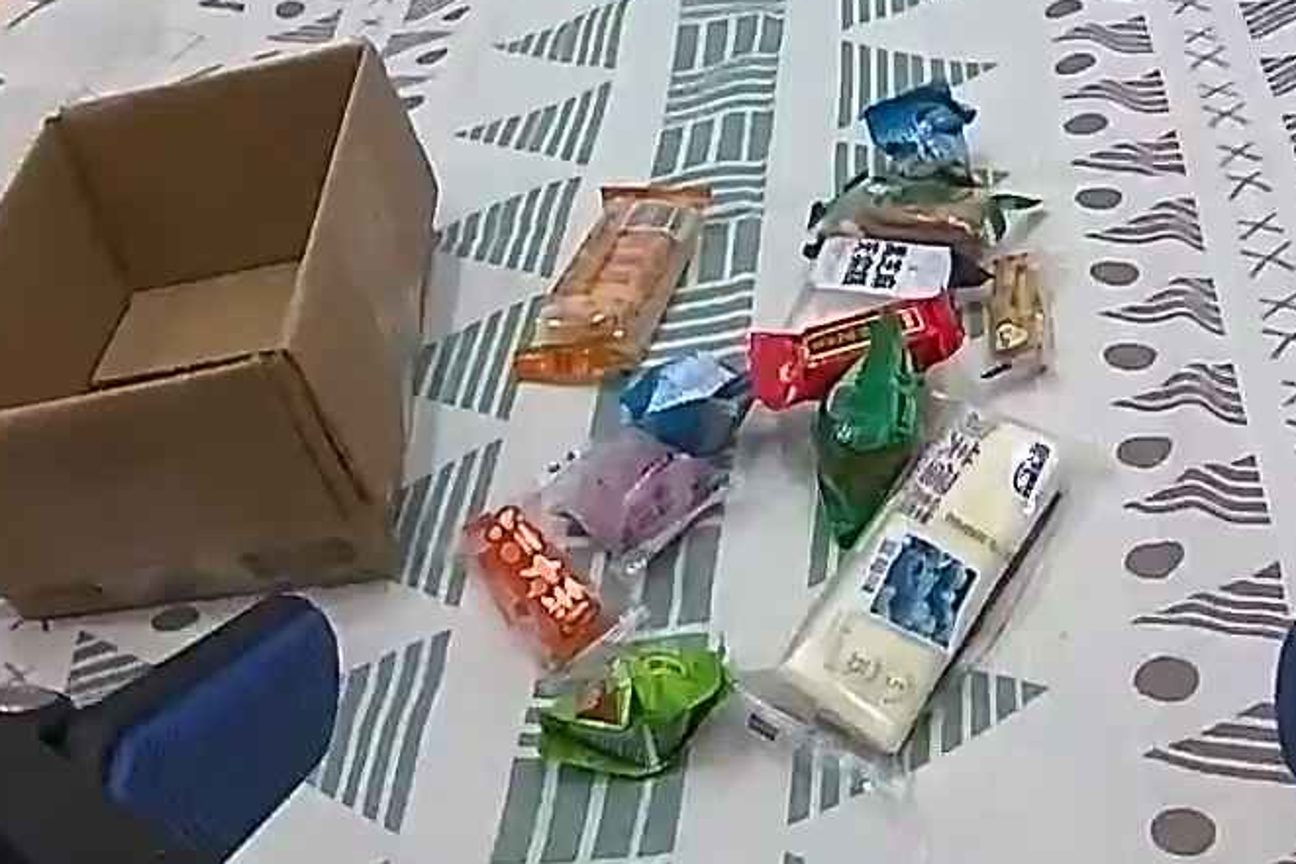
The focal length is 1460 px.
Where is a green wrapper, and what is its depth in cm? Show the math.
Position in the image: (638, 702)
Opposite edges: (604, 665), (677, 765)
Span in pixels = √((677 − 604)² + (765 − 665)²) = 124 px
True span ≈ 3.5 cm
Distance from the camera = focal length × true span ÷ span in pixels = 1460 × 3.5 ÷ 124 = 41.2 cm
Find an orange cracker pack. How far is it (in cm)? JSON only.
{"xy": [612, 283], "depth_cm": 54.2}
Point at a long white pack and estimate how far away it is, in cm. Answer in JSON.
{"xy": [930, 584], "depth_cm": 40.7}
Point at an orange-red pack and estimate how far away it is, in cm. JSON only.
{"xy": [544, 578], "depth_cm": 43.6}
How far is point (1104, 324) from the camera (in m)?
0.511
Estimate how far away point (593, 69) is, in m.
0.717
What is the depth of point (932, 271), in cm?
51.3
